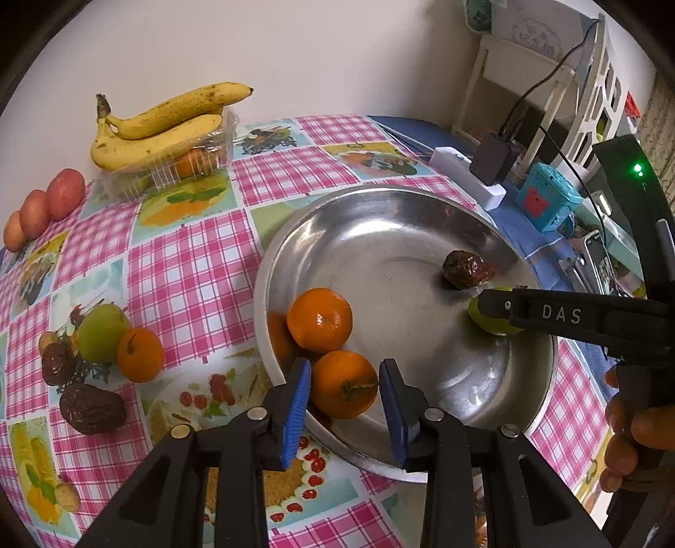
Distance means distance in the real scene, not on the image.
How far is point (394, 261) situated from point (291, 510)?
0.200m

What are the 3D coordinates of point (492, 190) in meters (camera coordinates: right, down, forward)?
(0.197, -0.138, 0.276)

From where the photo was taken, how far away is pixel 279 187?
24.1 centimetres

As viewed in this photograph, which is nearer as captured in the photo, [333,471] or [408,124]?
[333,471]

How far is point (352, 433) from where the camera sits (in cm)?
12.8

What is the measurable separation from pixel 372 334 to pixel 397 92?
1.636 ft

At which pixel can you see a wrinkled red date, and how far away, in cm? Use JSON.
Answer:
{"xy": [466, 269], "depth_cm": 19.1}

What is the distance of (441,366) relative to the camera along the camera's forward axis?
173 millimetres

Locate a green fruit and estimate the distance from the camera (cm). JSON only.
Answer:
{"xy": [479, 314], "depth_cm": 18.3}

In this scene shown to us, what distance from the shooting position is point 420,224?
0.233 m

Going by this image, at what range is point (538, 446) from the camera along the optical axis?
13.4 cm

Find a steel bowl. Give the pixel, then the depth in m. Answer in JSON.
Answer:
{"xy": [422, 219], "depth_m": 0.231}

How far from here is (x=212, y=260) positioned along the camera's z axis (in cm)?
18.9

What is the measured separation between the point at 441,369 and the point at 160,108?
39.5 centimetres

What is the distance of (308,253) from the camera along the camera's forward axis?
0.191m

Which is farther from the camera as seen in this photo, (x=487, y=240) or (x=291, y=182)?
(x=291, y=182)

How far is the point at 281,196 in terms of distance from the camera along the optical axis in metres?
0.233

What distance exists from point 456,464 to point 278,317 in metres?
0.124

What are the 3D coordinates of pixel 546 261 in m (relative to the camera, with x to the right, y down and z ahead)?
(0.263, -0.045, 0.254)
